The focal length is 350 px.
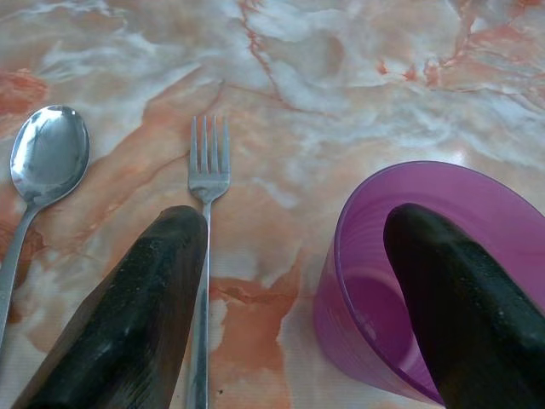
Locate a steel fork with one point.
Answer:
(208, 221)

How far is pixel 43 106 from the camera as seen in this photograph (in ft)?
0.734

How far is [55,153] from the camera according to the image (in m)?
0.189

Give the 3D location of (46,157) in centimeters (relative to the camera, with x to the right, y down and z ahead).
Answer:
(-12.5, -2.7, 18.7)

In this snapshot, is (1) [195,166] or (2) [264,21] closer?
(1) [195,166]

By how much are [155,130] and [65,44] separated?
11.5cm

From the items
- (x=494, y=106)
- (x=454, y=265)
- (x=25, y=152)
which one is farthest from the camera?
(x=494, y=106)

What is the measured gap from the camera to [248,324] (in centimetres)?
16.6

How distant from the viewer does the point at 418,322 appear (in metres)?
0.085

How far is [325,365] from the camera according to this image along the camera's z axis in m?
0.159

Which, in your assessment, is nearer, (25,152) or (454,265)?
(454,265)

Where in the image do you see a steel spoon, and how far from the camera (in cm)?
(43,166), 18.5 cm

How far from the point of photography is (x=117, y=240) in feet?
0.592

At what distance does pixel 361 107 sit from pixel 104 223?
187 millimetres

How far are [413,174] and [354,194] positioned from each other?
0.025m

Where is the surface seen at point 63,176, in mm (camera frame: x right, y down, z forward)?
(-117, -16, 188)

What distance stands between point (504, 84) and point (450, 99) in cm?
5.8

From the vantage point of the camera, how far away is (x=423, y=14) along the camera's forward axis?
1.070 feet

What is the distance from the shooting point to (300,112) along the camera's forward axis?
0.794 ft
